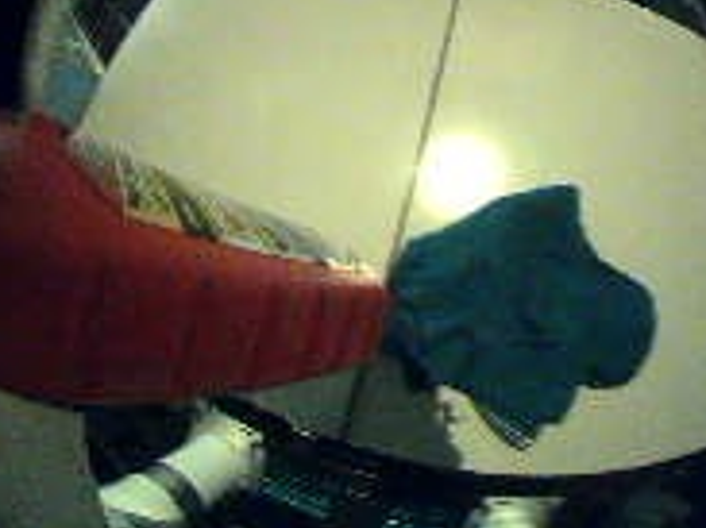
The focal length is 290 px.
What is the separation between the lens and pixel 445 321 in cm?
28.2

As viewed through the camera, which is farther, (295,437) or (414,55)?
(295,437)

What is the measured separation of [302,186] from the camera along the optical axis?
40.5 cm

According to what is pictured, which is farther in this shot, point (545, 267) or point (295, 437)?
point (295, 437)

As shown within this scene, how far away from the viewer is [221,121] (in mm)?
461

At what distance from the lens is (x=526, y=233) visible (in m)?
0.267

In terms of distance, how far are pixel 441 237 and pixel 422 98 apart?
22.0 centimetres

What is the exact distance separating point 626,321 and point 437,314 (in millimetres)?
231

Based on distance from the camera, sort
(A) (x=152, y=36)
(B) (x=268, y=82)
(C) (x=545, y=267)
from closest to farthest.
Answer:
(C) (x=545, y=267) → (B) (x=268, y=82) → (A) (x=152, y=36)

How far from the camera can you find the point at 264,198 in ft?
1.385

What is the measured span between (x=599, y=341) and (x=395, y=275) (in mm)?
251

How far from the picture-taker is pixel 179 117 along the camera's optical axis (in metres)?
0.496

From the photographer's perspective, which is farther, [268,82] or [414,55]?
[268,82]

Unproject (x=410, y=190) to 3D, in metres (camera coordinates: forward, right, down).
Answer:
(0.363, 0.075, -0.094)

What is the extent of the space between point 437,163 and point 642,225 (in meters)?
0.305

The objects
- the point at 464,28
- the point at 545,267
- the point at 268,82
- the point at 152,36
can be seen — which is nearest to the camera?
the point at 545,267

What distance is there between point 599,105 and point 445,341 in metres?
0.402

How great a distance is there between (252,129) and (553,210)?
45.7cm

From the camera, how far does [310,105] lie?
1.352 ft

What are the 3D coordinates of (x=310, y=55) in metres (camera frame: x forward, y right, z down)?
(0.420, -0.085, -0.357)

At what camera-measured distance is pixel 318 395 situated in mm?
382

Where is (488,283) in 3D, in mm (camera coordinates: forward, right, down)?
(277, 134, 24)

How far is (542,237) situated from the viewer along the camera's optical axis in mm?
267
